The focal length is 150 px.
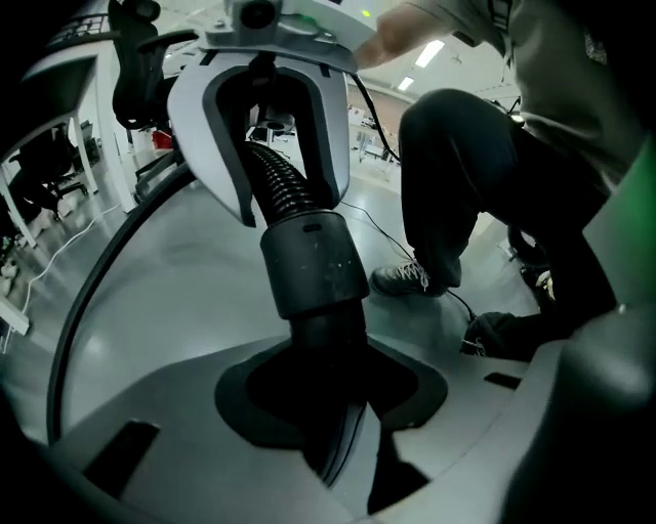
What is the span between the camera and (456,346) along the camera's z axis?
1.075ft

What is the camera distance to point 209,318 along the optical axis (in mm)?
256

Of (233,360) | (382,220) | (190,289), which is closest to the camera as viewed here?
(233,360)

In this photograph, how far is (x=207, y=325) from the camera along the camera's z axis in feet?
0.805

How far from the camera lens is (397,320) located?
1.152 feet

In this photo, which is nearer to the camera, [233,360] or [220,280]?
[233,360]

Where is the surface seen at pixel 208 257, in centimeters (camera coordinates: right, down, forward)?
(-31.5, -0.1, 35.1)

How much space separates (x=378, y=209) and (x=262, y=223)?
0.601 m

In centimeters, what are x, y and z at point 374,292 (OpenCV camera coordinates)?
(12.4, 9.2, 39.9)

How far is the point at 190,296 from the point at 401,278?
507 mm

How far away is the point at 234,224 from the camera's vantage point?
1.517 feet

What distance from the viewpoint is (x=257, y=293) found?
323 mm

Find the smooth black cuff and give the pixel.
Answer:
(313, 267)

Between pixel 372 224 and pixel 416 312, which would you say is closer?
pixel 416 312

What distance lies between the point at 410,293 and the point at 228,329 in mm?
445

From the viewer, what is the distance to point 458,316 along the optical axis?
402mm

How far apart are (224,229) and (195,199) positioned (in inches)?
11.61

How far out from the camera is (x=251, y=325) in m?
0.273
